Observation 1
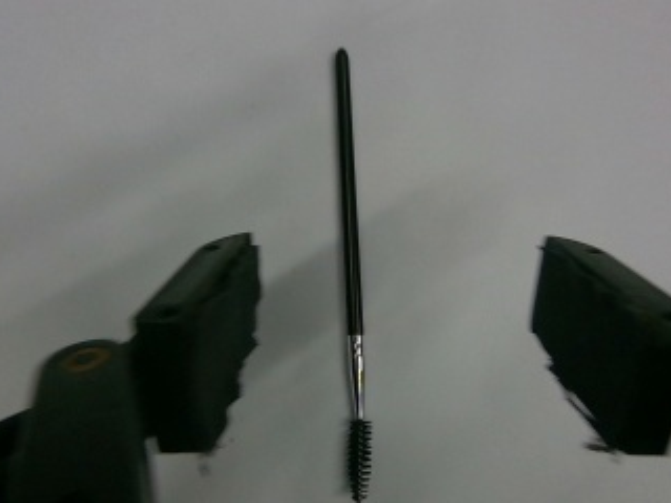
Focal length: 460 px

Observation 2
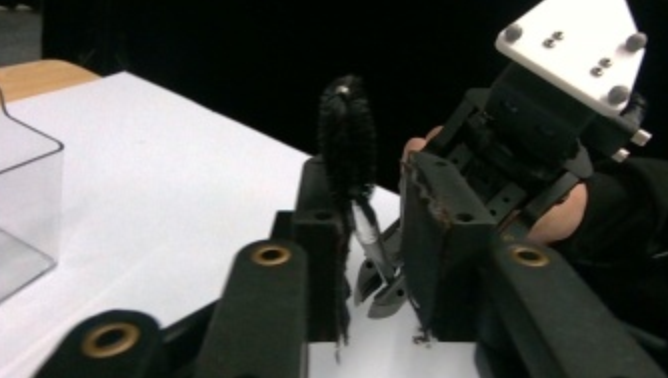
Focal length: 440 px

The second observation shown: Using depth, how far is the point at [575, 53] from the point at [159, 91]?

47.1cm

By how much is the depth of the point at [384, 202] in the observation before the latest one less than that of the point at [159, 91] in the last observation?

34.0cm

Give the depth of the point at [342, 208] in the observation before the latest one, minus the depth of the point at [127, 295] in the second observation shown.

-9.6cm

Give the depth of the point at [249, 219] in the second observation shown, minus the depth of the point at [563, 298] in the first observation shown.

28.8cm

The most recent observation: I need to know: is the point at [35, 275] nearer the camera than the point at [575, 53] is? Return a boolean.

false

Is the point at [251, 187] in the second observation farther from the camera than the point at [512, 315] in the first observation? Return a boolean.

true

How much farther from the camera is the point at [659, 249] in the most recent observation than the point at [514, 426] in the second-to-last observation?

11.3cm

